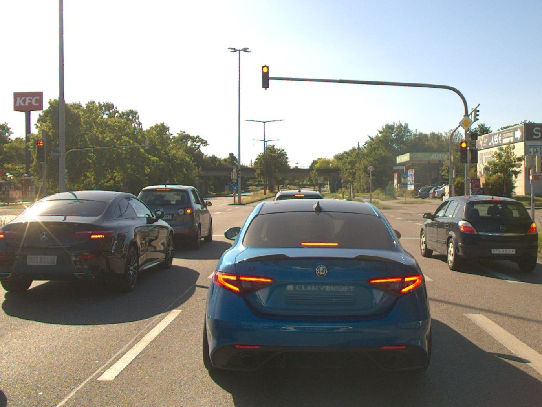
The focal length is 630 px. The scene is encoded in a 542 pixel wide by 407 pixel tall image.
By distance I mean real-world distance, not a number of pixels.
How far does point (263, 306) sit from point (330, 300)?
1.60 ft

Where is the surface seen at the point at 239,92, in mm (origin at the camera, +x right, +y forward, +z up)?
(-3011, 61423, 10228)

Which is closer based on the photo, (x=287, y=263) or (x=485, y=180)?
(x=287, y=263)

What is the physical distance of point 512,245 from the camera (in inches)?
468

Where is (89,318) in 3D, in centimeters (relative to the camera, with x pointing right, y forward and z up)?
(-213, 771, -130)

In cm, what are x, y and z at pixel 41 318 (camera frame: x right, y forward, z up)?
(-270, 773, -129)

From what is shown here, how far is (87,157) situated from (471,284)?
2619 inches

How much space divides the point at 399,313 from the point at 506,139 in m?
58.7

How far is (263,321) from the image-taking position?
4.59 m

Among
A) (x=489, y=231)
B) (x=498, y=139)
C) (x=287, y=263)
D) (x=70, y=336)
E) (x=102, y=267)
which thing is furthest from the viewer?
(x=498, y=139)

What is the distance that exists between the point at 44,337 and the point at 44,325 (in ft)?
2.38

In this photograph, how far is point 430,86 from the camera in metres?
24.3

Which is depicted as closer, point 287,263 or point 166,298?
point 287,263

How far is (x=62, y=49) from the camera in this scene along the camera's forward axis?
26.1 metres

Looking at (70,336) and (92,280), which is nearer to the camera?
(70,336)

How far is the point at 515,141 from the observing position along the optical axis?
56.3 meters

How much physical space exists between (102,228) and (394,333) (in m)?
5.45

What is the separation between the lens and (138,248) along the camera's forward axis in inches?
393

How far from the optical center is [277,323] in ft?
15.0

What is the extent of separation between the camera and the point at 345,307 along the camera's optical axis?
15.0 ft

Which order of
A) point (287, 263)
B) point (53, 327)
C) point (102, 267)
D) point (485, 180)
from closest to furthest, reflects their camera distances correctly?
point (287, 263)
point (53, 327)
point (102, 267)
point (485, 180)

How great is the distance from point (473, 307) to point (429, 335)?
4180 millimetres

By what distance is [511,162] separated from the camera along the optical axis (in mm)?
51821
